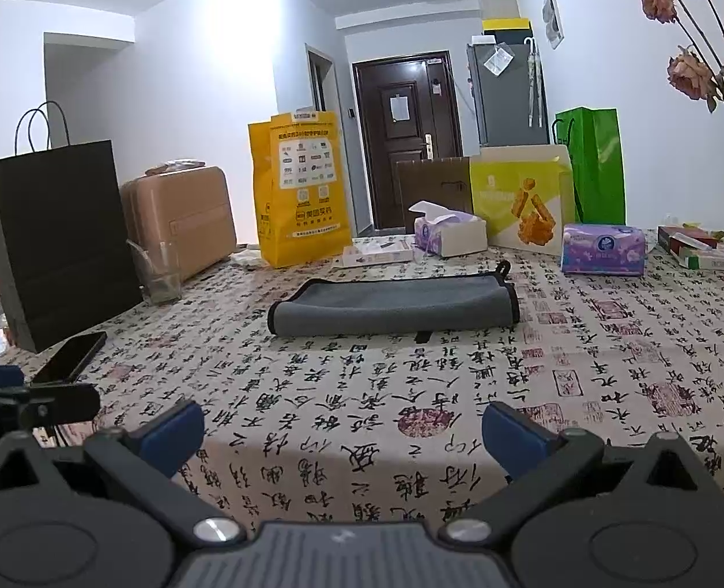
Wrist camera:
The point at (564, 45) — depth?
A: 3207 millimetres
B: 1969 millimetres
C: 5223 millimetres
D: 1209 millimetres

B

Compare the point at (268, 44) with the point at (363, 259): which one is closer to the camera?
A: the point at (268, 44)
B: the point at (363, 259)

B

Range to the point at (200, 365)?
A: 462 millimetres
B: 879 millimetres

A

